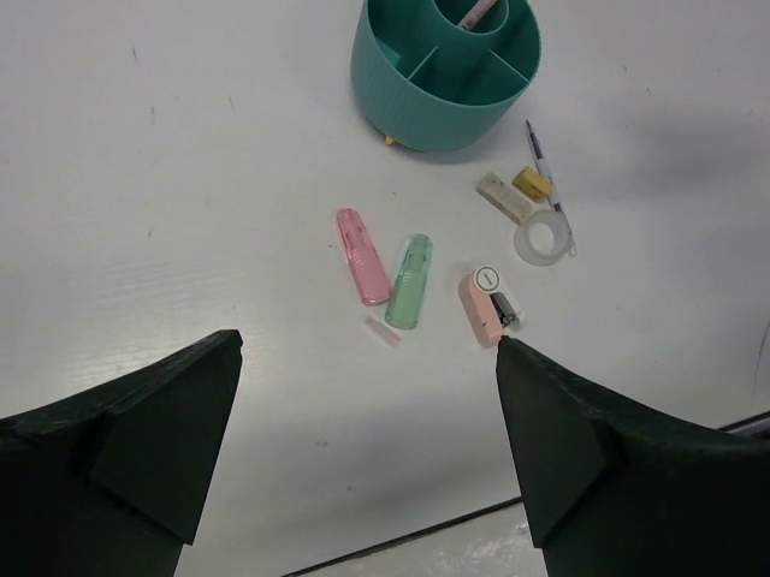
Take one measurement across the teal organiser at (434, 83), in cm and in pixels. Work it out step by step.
Actual size ≈ 15.0 cm
Edges: (351, 75), (534, 75)
Apparent size = 534 - 351 = 183 px
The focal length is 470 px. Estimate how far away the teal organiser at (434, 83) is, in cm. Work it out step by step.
Depth = focal length × actual size / apparent size = 470 × 15.0 / 183 = 38.5 cm
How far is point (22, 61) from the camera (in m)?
0.370
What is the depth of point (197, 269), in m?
0.369
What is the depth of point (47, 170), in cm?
35.7
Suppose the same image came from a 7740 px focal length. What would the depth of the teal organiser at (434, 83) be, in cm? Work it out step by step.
Depth = focal length × actual size / apparent size = 7740 × 15.0 / 183 = 634.4 cm
